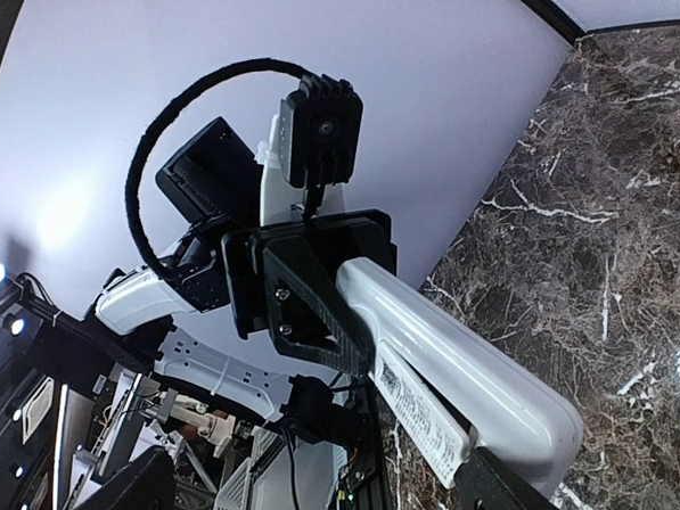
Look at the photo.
* **end effector tip to the labelled cover strip located at [419, 424] distance (millimetres):** 42
* **end effector tip to the remote control located at [465, 359] distance (millimetres):** 52
